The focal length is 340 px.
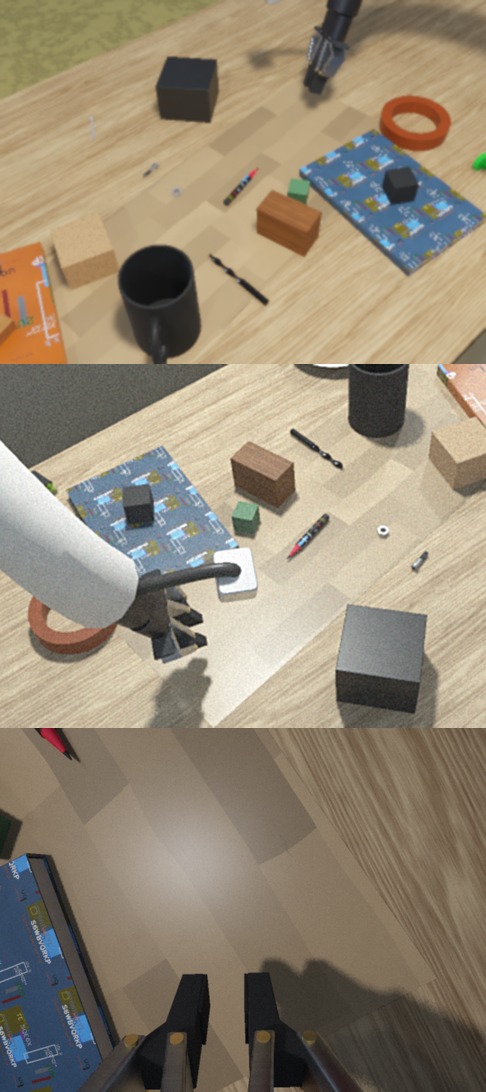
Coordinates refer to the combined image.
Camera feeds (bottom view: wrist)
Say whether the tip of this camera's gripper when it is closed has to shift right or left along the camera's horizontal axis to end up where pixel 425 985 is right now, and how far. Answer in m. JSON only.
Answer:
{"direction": "right", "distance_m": 0.100}

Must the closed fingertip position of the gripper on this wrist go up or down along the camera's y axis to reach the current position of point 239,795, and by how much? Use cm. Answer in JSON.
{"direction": "up", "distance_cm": 9.8}

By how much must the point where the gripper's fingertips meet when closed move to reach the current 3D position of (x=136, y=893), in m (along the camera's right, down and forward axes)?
(-0.058, -0.045, 0.058)

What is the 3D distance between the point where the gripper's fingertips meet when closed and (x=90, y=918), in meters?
0.118

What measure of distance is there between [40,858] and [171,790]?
0.328 feet

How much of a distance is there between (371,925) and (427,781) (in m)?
0.074

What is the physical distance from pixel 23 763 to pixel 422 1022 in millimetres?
283

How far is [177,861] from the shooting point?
0.660 ft

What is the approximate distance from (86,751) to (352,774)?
0.516 feet

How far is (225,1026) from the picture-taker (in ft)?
0.668

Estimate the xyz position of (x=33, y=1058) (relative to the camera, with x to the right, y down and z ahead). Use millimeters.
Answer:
(-136, 97, 224)

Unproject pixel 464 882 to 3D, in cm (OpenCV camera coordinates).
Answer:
(10.6, -1.3, 16.5)

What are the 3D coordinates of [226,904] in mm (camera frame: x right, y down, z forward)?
(-9, -3, 196)

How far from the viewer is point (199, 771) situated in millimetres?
193

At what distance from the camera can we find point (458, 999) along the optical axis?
0.171 metres

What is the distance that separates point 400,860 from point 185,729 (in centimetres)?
13.6

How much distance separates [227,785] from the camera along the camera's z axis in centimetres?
18.9

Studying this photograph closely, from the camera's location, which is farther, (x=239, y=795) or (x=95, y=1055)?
(x=95, y=1055)

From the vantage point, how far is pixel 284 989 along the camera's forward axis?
0.192m

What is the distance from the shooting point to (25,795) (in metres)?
0.224

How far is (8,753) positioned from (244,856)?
173 millimetres

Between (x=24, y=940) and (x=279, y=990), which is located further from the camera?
(x=24, y=940)

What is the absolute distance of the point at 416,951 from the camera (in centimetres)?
17.3

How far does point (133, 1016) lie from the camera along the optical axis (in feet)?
0.719

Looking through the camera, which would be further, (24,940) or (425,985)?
(24,940)
